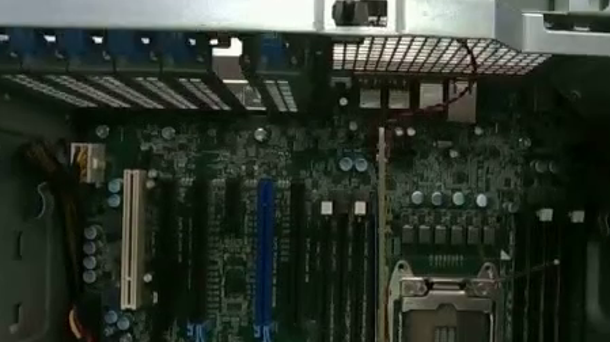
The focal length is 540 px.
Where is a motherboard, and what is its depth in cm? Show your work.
Location: (258, 246)
Opposite edges: (86, 295), (514, 242)
Size in the image = sqrt((514 - 86)^2 + (295 - 242)^2) = 431 px
Actual size: about 27.6 cm
Depth = focal length * actual size / size in the image = 540 * 27.6 / 431 = 34.6 cm
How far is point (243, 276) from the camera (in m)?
0.345
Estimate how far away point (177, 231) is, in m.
0.342
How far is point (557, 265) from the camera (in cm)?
34.9
